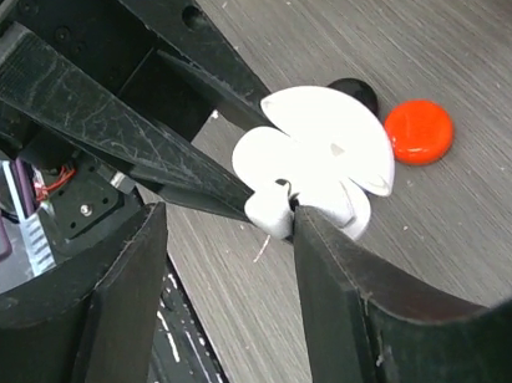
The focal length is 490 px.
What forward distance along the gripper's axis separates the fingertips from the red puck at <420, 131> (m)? ~0.158 meters
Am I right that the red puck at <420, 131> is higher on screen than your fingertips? yes
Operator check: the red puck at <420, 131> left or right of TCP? right
